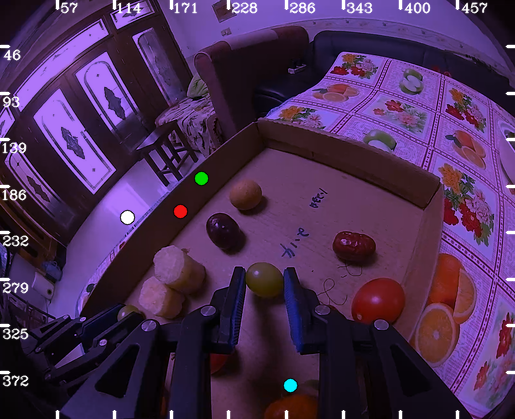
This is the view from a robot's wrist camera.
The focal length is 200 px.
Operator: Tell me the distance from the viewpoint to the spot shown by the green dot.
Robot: I'd estimate 18.8cm.
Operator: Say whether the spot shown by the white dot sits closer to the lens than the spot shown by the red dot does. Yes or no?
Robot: no
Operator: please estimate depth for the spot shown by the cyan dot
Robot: Depth: 9.2cm.
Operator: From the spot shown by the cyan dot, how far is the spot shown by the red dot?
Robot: About 17.5cm apart.
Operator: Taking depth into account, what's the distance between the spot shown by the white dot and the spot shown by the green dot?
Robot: Roughly 197.3cm in a straight line.
